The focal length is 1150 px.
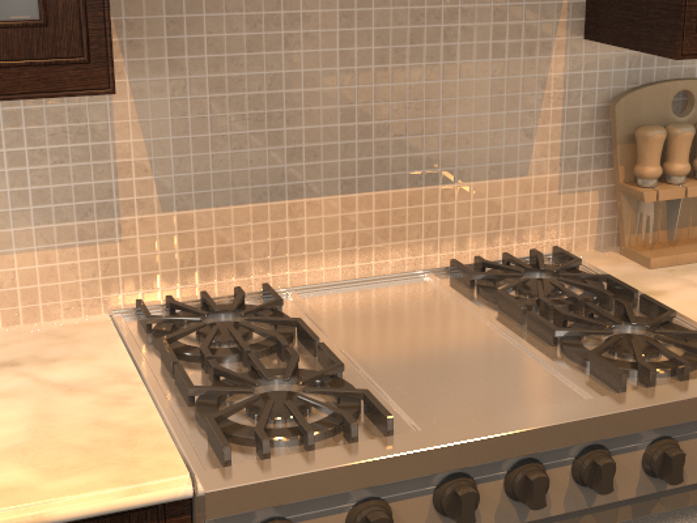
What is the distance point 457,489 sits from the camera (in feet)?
5.02

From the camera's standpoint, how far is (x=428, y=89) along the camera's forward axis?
210 centimetres

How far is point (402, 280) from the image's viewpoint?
2.16m

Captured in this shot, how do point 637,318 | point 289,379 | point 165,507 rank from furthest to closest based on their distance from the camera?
point 637,318 > point 289,379 > point 165,507

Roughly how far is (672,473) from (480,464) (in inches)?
11.6

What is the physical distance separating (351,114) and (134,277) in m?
0.48

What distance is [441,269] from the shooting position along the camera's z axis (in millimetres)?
2190

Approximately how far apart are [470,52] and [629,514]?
0.88 meters

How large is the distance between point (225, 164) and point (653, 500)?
898mm

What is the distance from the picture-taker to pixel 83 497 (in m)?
1.42

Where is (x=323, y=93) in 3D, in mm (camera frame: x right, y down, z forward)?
(-43, -295, 2029)

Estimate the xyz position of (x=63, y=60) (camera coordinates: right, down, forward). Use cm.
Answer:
(-38, -27, 157)

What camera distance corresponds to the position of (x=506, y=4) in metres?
2.10

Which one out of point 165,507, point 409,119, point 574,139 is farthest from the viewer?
point 574,139

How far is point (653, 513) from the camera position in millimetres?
1716

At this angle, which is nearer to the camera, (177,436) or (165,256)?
(177,436)

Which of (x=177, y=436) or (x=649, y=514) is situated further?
(x=649, y=514)

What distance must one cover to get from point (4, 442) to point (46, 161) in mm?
529

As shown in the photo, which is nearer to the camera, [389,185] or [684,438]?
[684,438]

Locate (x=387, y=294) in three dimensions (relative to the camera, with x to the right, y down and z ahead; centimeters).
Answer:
(7, 6, 208)

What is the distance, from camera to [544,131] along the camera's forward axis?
221 centimetres

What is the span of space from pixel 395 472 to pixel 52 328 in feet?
2.39

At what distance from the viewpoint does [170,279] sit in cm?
203
